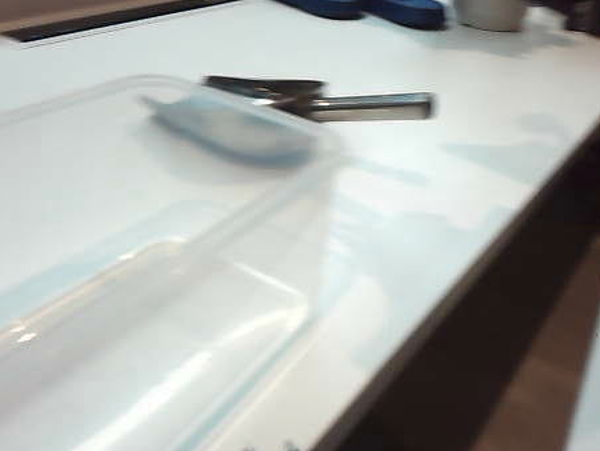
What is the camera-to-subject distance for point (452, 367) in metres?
1.391

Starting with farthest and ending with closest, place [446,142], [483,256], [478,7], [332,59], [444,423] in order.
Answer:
1. [444,423]
2. [478,7]
3. [332,59]
4. [446,142]
5. [483,256]

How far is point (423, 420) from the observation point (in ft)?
4.109

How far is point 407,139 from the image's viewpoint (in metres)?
0.554

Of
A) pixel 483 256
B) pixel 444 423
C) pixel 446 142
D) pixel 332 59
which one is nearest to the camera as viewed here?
pixel 483 256

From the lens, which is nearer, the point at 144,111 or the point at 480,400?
the point at 144,111

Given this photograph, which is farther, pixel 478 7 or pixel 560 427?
pixel 560 427

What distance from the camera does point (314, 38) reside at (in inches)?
31.46

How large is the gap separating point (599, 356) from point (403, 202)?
0.174 m

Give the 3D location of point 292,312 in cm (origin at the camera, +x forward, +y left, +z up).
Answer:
(33.3, 0.4, -4.8)

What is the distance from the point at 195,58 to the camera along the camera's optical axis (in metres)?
0.685

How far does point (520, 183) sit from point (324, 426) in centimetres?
31.0

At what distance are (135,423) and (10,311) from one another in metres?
0.104

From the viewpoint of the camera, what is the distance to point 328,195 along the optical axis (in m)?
0.292

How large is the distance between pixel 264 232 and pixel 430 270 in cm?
14.9

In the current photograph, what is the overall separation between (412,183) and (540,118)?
23.4 centimetres

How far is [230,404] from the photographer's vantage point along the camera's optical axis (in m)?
0.284

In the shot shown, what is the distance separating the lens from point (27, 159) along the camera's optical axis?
0.313 meters

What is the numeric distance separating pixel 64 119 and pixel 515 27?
2.561ft

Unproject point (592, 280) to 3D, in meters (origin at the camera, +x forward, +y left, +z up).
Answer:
(1.720, -0.848, -0.161)

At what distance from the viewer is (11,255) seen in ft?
1.125

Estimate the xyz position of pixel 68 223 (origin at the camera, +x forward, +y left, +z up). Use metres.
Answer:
(0.371, 0.138, 0.001)
